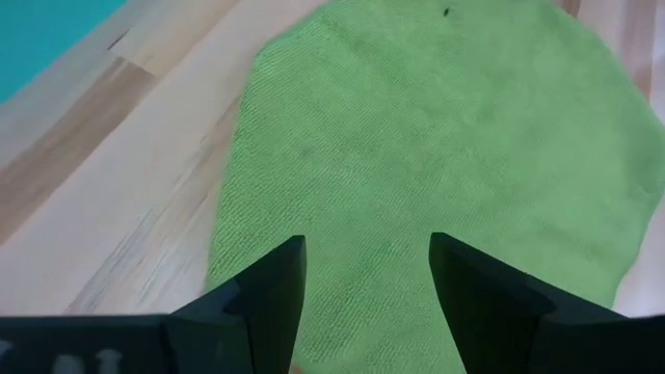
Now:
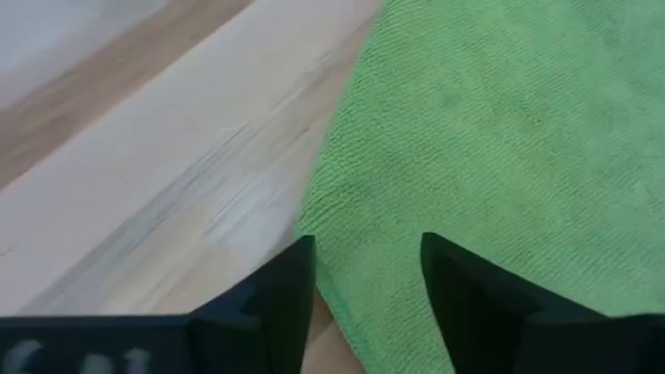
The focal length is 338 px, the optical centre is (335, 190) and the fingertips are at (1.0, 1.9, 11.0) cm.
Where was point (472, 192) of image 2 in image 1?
[337, 213]
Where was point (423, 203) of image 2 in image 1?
[304, 232]
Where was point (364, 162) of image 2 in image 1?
[252, 216]
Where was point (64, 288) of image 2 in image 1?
out of view
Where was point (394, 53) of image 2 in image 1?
[257, 128]
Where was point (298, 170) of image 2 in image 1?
[201, 237]
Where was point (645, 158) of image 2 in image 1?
[445, 158]
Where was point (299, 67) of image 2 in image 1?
[185, 151]
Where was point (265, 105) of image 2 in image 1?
[164, 188]
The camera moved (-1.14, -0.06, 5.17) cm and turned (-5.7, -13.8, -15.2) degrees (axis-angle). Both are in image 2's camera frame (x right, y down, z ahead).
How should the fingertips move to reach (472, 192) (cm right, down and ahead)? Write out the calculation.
In image 1: (337, 213)
Lens distortion: small
Without the rotation = (337, 213) rotated by (5.7, 13.8, 15.2) degrees = (417, 190)
Parallax in x = 417 - 472 = -55 px
Pixels from centre = 417 - 335 = 82 px
Depth = (focal length * move right - pixels from centre * move ahead) / parallax = (338 * (-1.14) - 82 * 5.17) / (-55) = (-385.32 - 423.94) / (-55) = -809.26 / (-55) = 14.7 cm
Right of the camera = (x - centre x) * depth / focal length = (472 - 335) * 14.7 / 338 = 6.0 cm
Down from the camera = (y - centre y) * depth / focal length = (192 - 190) * 14.7 / 338 = 0.1 cm
From the fingertips = (right, down, depth) - fingertips = (6.0, 0.1, 14.7) - (1.0, 1.9, 11.0) = (5.0, -1.8, 3.7) cm
Is that point where the fingertips would close? no
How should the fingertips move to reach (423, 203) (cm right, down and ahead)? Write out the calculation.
In image 1: (304, 232)
Lens distortion: small
Without the rotation = (304, 232) rotated by (5.7, 13.8, 15.2) degrees = (379, 200)
Parallax in x = 379 - 423 = -44 px
Pixels from centre = 379 - 335 = 44 px
Depth = (focal length * move right - pixels from centre * move ahead) / parallax = (338 * (-1.14) - 44 * 5.17) / (-44) = (-385.32 - 227.48) / (-44) = -612.8 / (-44) = 13.9 cm
Right of the camera = (x - centre x) * depth / focal length = (423 - 335) * 13.9 / 338 = 3.6 cm
Down from the camera = (y - centre y) * depth / focal length = (203 - 190) * 13.9 / 338 = 0.5 cm
From the fingertips = (right, down, depth) - fingertips = (3.6, 0.5, 13.9) - (1.0, 1.9, 11.0) = (2.6, -1.4, 2.9) cm
Is that point where the fingertips would close? no
